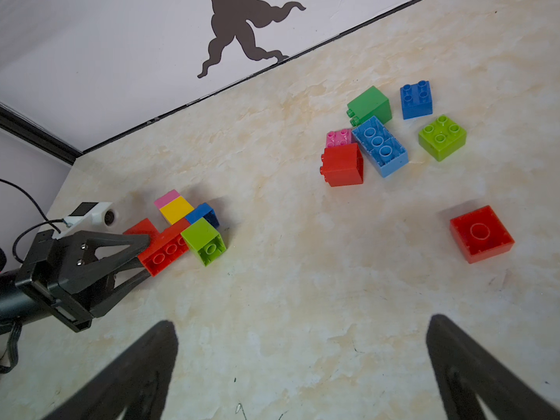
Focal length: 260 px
Euclidean distance, fingertips → the blue brick located at (382, 147) in inches? Answer in JSON.
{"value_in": 8.9}
the move, not forward, that aims the claw at the lime brick located at (441, 136) in inches? Answer in JSON. Count right and down as positive.
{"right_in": 5.4, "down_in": -0.5}
Along the gripper's forward direction, how far do the fingertips have left to the lime brick located at (441, 136) in inches? Answer in JSON.
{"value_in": 7.5}
What advance is still needed to bring the fingertips level with the pink brick located at (338, 138) in inches? Answer in JSON.
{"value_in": 9.7}
Lateral shift needed to align the end effector with the pink brick located at (338, 138) in inches? Answer in JSON. Positive means right.
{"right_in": 1.7}
